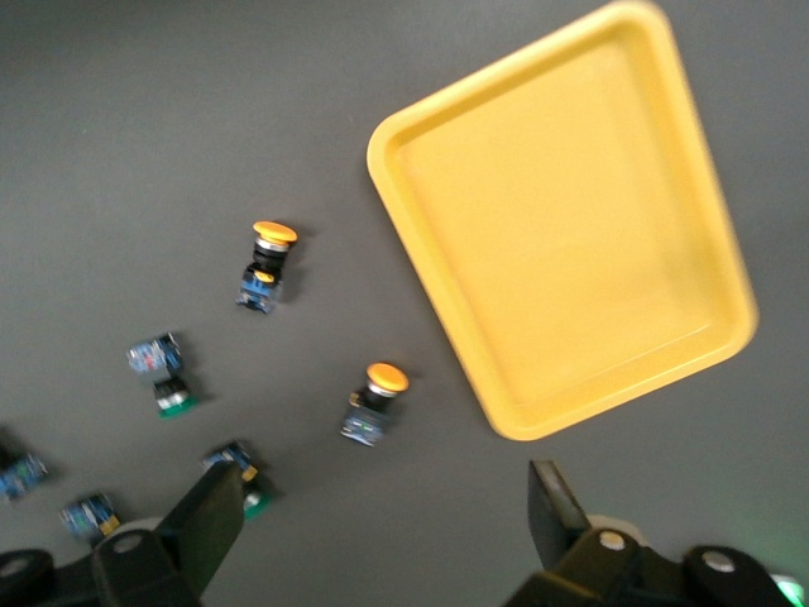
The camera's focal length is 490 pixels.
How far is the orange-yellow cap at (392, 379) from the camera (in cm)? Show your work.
Actual size ≈ 4.4 cm
Edge pixels: (368, 367), (407, 387)
Apparent size = sqrt((407 - 368)^2 + (387 - 367)^2) = 44 px
Distance from the camera = focal length * actual size / apparent size = 490 * 4.4 / 44 = 49.0 cm
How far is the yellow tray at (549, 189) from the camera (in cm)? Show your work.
Actual size ≈ 33.1 cm
Edge pixels: (501, 61), (655, 387)
Apparent size = sqrt((655 - 501)^2 + (387 - 61)^2) = 361 px
Distance from the camera = focal length * actual size / apparent size = 490 * 33.1 / 361 = 44.9 cm
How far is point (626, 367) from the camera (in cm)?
49.0
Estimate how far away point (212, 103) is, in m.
0.431
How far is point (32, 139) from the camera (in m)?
0.440
